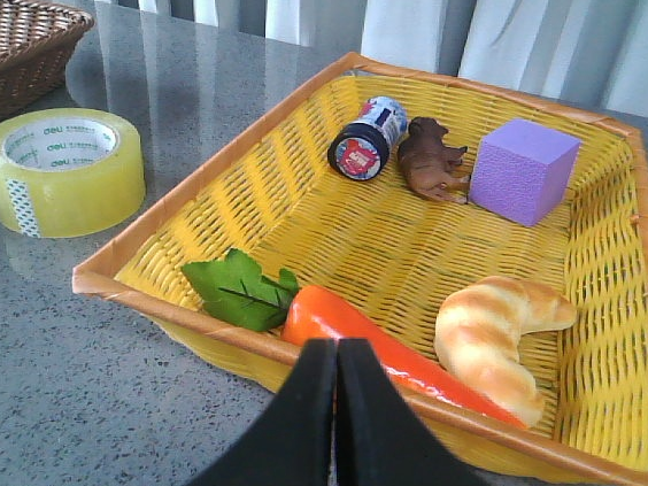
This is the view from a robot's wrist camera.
Comparing how far the point at (448, 182) and the point at (387, 347) are from the camera, the nearer is the point at (387, 347).
The distance of the point at (325, 480) from the point at (36, 275) is about 0.36 m.
The depth of the point at (647, 147) is 0.61 m.
The estimated depth of the point at (206, 27) from the camera is 0.77 m.
